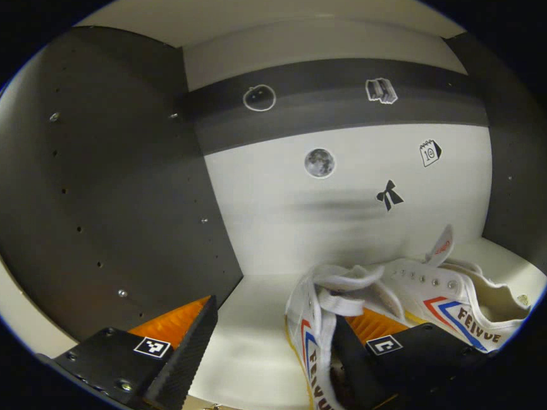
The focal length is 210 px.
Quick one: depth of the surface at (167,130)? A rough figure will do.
The estimated depth of the surface at (167,130) from the camera is 19cm.
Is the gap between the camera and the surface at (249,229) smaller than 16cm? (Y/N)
N
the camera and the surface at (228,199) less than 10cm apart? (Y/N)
N
